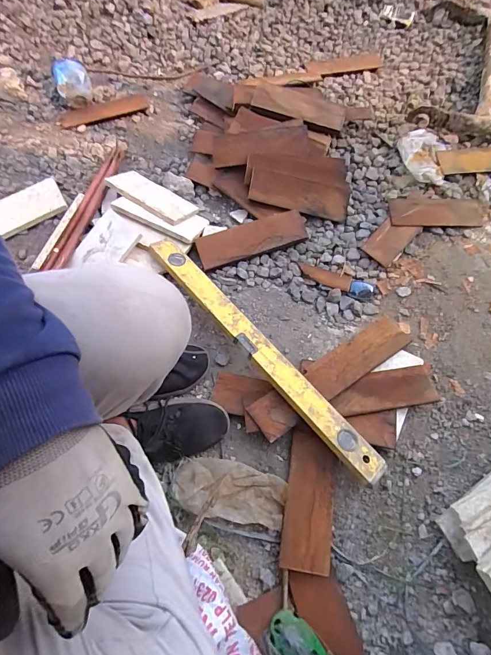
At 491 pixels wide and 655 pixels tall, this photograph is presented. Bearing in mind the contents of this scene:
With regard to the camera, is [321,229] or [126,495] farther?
[321,229]

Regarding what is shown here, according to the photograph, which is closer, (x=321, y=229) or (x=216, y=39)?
(x=321, y=229)

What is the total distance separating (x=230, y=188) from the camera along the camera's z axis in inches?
36.00

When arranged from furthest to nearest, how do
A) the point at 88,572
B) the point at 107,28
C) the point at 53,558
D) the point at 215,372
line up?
the point at 107,28 → the point at 215,372 → the point at 88,572 → the point at 53,558

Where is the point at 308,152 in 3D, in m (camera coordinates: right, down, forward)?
(0.157, -0.438, 0.879)

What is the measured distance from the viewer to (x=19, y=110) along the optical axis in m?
1.089

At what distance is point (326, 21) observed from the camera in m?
1.175

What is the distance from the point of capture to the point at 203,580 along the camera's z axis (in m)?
0.533

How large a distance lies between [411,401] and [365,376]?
0.092 metres

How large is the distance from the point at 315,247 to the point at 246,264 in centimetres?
16.9

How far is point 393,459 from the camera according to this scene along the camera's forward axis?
2.179 feet

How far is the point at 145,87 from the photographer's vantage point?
1142 millimetres

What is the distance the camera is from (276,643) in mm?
555

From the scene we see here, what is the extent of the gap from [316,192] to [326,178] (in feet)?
0.137

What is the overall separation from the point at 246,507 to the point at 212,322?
351mm

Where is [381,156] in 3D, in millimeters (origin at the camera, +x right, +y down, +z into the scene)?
(368, -461, 937)

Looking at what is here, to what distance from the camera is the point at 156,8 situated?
1.234 metres

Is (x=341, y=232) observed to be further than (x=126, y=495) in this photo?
Yes

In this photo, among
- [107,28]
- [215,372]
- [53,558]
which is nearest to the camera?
[53,558]

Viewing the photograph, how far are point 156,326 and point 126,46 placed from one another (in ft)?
4.349

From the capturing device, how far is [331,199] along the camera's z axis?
861 millimetres

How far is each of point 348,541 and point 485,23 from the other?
1502 mm

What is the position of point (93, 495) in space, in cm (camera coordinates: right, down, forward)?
(-9.4, 10.4, 25.0)
